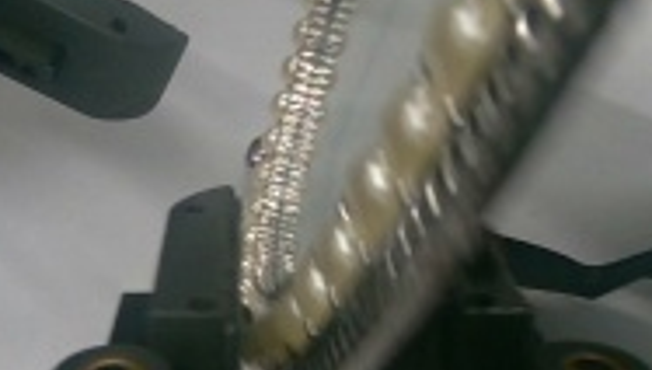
Input: How far into the scene is the spot at (130, 144), counting from the camera (centimetres)? Roughly is fine.
Output: 20 cm
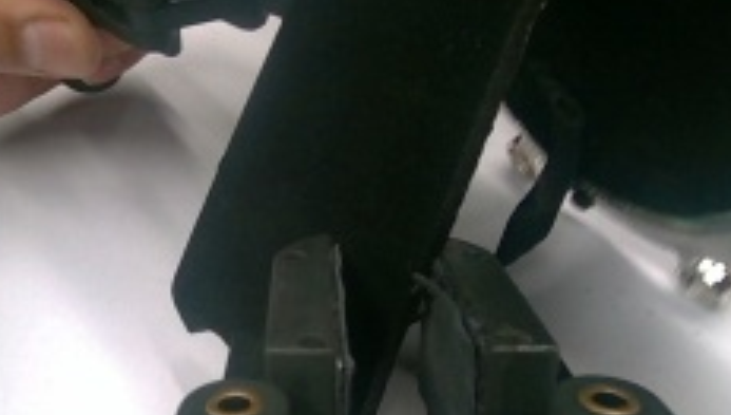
Input: How far into the scene is the small metal nut near (707, 280), counting from the camera (centimetres)? Roughly is fine.
Output: 16 cm
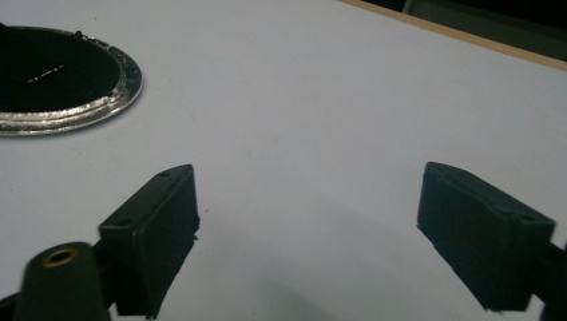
Input: How far into the scene is the spot at (389, 79), counting from the camera (centimetres)? Roughly is fine.
Output: 28 cm
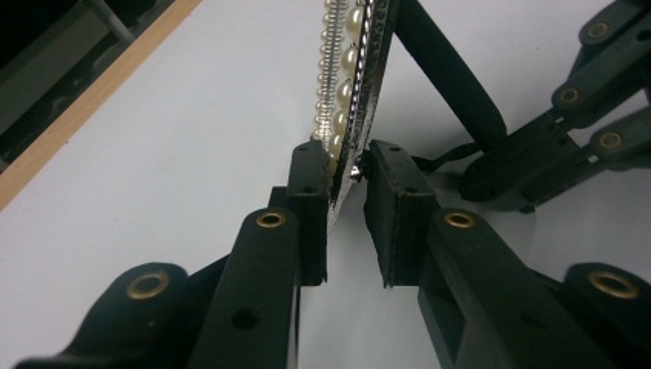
Input: How far into the scene is the spot at (499, 140), counting from the camera (centimetres)? Roughly is fine.
Output: 13 cm
